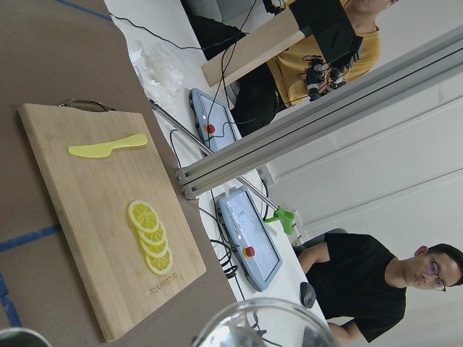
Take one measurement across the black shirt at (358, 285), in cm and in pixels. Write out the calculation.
Real span ≈ 39.8 cm
Edges: (342, 316), (381, 244)
Span in the image = sqrt((381 - 342)^2 + (316 - 244)^2) = 82 px
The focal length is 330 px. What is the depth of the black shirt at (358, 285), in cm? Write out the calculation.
Depth = focal length * real span / span in the image = 330 * 39.8 / 82 = 160.2 cm
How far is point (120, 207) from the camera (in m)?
0.511
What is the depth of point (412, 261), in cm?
149.5
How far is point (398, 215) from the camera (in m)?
2.319
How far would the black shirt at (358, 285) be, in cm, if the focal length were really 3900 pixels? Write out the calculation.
Depth = focal length * real span / span in the image = 3900 * 39.8 / 82 = 1892.9 cm
